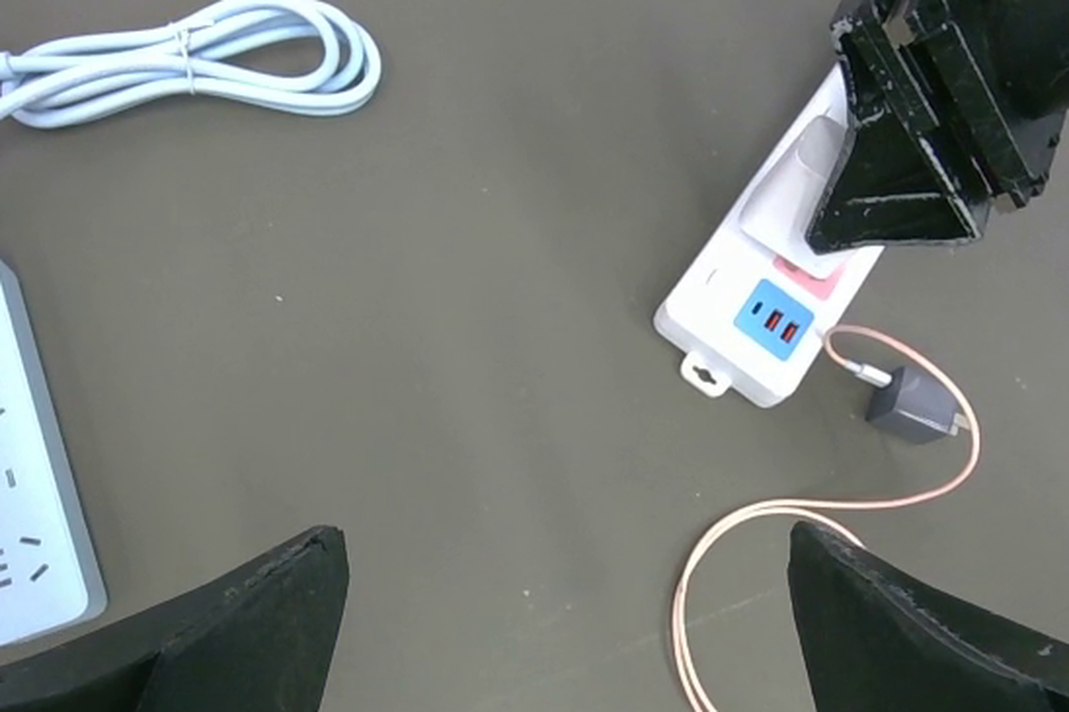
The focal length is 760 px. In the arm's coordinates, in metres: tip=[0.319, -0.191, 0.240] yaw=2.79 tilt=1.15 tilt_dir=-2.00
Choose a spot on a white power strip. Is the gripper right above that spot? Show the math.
White power strip: at (755, 303)
Where the gripper would land: (489, 610)
Error right in the picture: about 0.128 m
Error up in the picture: about 0.151 m
Picture right, in the arm's axes = (cos(yaw), sin(yaw)) = (cos(2.79), sin(2.79)) = (-0.939, 0.344)
Picture up, in the arm's axes = (-sin(yaw), cos(yaw)) = (-0.344, -0.939)
Move = error right * picture right + error up * picture up = 0.128 * (-0.939, 0.344) + 0.151 * (-0.344, -0.939) = (-0.172, -0.098) m
New position = tip + move = (0.319, -0.191) + (-0.172, -0.098) = (0.147, -0.289) m
Length of the move = sqrt((-0.172)^2 + (-0.098)^2) = 0.198 m
Lined up (within 0.02 m)? 0.198 >= 0.02, so no
